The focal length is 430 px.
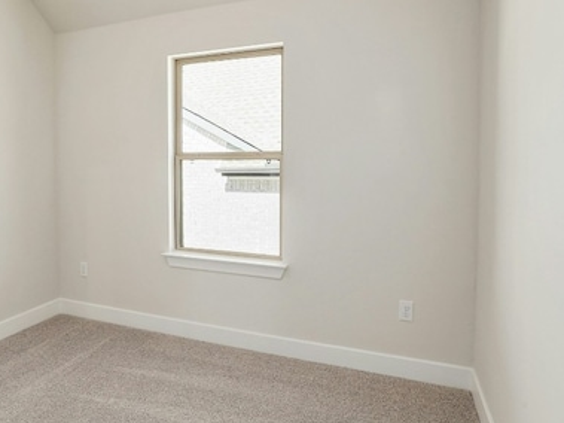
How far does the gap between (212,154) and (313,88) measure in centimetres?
87

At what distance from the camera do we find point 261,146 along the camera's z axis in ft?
9.82

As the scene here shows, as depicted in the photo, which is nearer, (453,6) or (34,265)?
(453,6)

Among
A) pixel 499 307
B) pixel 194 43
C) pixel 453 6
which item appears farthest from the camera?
pixel 194 43

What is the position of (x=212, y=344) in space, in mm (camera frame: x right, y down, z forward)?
(-517, 947, 3116)

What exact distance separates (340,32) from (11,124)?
2440 mm

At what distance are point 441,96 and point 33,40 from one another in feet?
9.77

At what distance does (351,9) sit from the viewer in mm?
2635

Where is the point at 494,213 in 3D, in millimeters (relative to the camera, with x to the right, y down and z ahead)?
(966, 2, 2179)

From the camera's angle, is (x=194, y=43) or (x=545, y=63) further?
(x=194, y=43)

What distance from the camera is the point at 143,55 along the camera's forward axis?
3.09m

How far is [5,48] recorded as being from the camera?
287cm

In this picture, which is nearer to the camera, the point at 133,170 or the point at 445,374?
the point at 445,374

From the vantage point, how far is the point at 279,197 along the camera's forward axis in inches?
118

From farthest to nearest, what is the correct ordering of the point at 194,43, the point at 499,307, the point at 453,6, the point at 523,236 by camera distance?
1. the point at 194,43
2. the point at 453,6
3. the point at 499,307
4. the point at 523,236

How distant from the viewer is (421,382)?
9.02ft

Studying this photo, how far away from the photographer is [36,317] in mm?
3300

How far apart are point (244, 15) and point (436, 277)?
2.03 meters

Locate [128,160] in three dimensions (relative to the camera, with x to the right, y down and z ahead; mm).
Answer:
(-1200, -402, 3214)

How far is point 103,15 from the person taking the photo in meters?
3.07

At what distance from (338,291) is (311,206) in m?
0.56

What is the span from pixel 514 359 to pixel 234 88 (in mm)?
2232

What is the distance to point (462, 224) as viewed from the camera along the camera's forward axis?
260 cm
